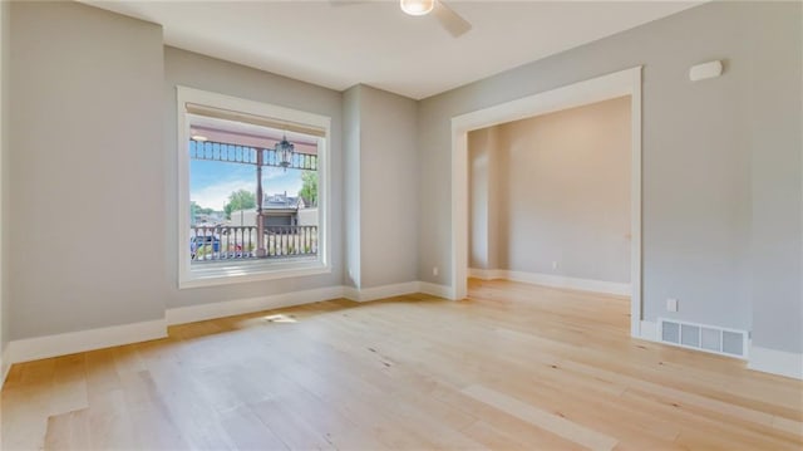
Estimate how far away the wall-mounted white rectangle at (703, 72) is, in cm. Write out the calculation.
Edge pixels: (688, 74), (723, 67)
True span ≈ 29.5 cm
Span in pixels = √((723 − 688)² + (74 − 67)²) = 36 px
Focal length ≈ 360 px
Distance from the camera = focal length × true span ÷ span in pixels = 360 × 29.5 ÷ 36 = 295.0 cm
